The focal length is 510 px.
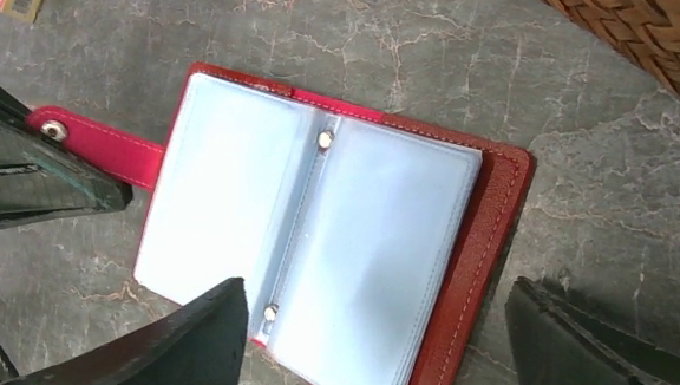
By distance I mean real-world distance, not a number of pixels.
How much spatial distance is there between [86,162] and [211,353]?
5.90 inches

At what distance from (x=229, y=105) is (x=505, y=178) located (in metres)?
0.12

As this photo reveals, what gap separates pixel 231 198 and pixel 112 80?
14.9 centimetres

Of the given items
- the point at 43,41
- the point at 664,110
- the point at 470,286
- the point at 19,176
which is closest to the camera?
the point at 664,110

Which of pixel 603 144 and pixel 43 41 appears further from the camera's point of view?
pixel 43 41

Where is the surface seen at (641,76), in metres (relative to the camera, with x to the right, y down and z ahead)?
(0.083, -0.032, 0.136)

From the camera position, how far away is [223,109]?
0.709 feet

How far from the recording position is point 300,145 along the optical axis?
0.653 ft

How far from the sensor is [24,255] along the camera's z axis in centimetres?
35.7

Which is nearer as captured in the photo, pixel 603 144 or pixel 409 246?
pixel 603 144

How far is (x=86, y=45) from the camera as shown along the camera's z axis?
33.4 centimetres

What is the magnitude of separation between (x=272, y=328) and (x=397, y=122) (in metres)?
0.09

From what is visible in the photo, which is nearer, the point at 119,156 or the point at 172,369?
the point at 172,369

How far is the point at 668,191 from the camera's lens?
0.13 m

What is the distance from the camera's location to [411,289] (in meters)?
0.16

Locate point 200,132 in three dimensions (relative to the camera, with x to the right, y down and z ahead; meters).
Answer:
(-0.058, -0.024, 0.220)

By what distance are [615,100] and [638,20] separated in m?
0.04

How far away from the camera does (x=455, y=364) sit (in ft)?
0.51

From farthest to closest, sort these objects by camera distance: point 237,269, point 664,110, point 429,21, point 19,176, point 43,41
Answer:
point 43,41, point 19,176, point 237,269, point 429,21, point 664,110

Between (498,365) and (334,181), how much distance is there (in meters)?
0.09

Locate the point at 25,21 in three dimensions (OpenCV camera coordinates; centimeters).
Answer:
(-21.9, -11.8, 38.3)

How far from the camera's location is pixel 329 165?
193mm

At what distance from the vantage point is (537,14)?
0.16 meters
